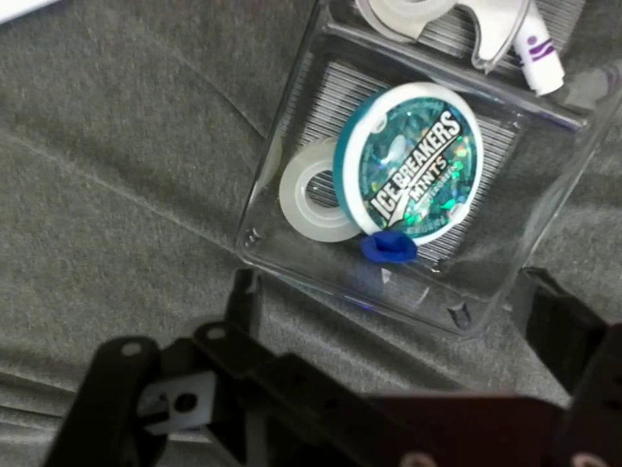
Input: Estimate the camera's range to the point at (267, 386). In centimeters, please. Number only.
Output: 8.9
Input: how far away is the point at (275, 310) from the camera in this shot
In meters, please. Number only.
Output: 0.304
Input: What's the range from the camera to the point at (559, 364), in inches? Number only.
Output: 5.3
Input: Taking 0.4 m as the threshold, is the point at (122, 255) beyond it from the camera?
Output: No.
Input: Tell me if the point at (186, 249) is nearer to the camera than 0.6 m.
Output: Yes.
